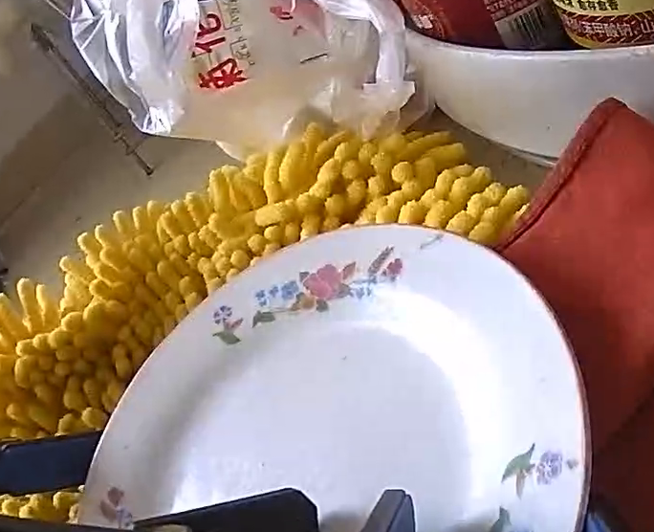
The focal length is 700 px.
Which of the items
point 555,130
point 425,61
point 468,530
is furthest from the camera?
point 425,61

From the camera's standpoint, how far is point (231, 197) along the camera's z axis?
0.307 meters

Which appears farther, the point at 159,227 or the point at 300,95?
the point at 159,227

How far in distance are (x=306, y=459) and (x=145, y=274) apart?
0.490 ft

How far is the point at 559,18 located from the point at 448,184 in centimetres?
7.0

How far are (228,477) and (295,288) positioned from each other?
0.198 feet

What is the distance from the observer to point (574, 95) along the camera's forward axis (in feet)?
0.650

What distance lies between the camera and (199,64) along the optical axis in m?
0.246

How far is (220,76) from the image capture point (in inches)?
10.69

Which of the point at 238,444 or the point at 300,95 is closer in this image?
the point at 238,444

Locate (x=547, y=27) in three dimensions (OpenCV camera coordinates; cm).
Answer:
(7.2, -8.4, 22.8)

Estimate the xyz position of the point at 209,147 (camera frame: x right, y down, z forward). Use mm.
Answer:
(-77, -75, 451)

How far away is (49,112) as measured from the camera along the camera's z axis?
620 millimetres

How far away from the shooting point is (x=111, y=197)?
1.627 feet

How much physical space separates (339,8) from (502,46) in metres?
0.065

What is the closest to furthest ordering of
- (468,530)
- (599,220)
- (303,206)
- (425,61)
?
1. (468,530)
2. (599,220)
3. (425,61)
4. (303,206)

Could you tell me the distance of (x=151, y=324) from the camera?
0.300 meters

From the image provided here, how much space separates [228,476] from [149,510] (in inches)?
1.48

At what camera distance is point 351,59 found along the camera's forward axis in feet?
0.822

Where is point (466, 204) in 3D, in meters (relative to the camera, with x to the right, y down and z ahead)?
(0.047, -0.021, 0.240)

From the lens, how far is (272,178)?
0.295m

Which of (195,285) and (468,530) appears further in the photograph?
(195,285)

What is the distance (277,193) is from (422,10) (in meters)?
0.097
